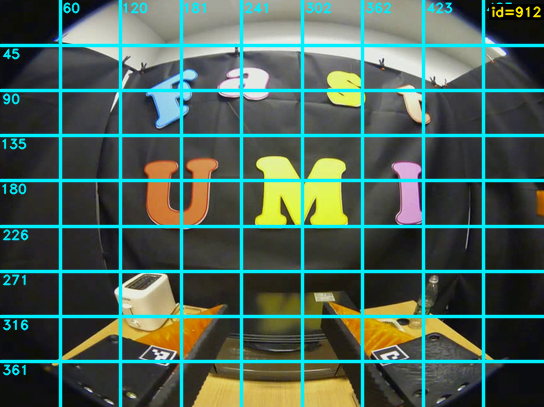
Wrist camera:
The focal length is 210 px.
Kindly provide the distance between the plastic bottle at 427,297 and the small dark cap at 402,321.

14.4 cm

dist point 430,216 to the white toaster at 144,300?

106.7 cm

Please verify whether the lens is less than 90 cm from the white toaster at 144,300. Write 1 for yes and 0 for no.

1

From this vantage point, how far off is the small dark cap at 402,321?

45.1 cm

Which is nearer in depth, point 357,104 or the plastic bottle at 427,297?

the plastic bottle at 427,297

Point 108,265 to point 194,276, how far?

42.0 cm

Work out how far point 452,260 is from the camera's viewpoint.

65.5 cm

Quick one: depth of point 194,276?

65.7 cm

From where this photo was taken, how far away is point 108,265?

62.6 cm

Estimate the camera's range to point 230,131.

71.4 cm

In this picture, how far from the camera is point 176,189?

69.0 cm

